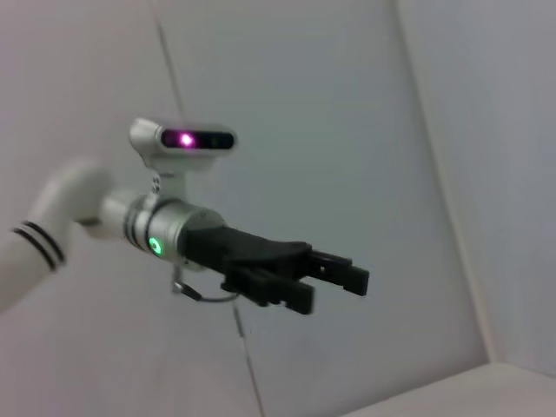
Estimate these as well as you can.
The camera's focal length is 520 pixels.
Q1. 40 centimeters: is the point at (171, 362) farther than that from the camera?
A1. yes

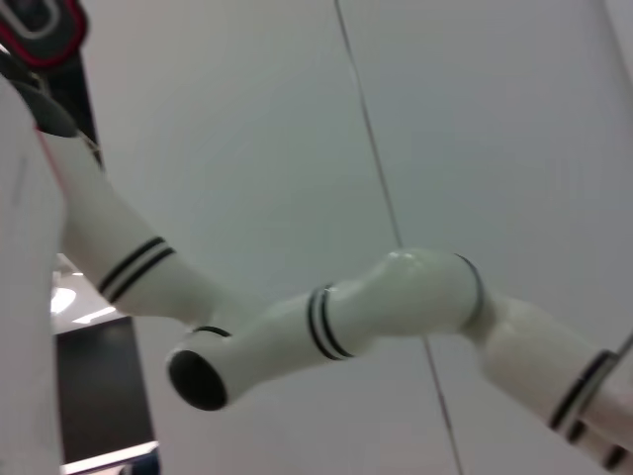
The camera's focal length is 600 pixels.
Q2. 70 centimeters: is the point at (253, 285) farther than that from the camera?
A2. yes

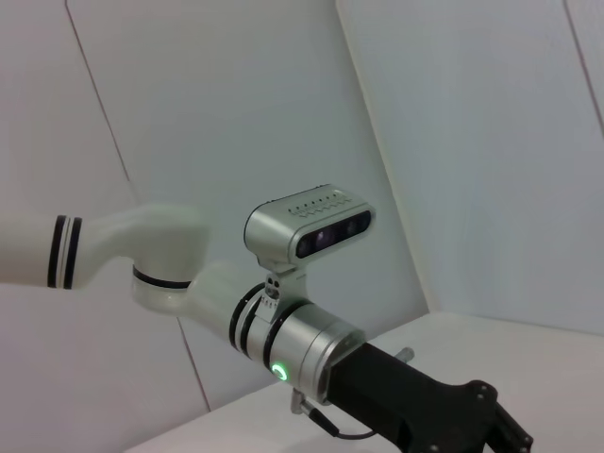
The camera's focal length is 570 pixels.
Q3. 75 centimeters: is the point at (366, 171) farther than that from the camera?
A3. yes

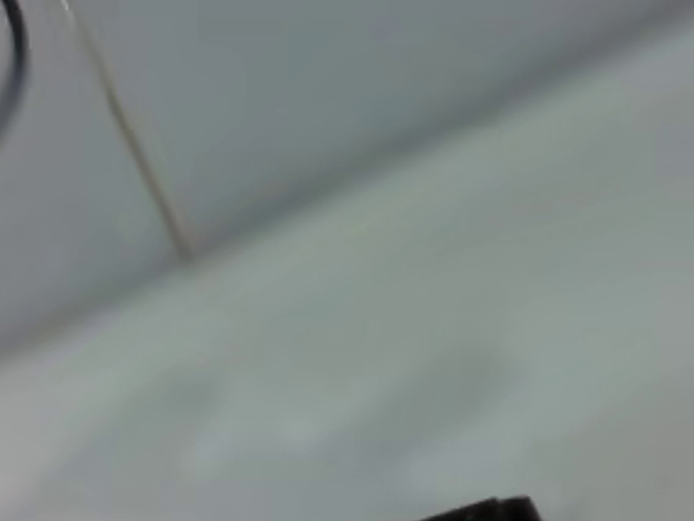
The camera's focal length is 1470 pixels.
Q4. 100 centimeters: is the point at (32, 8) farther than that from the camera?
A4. no

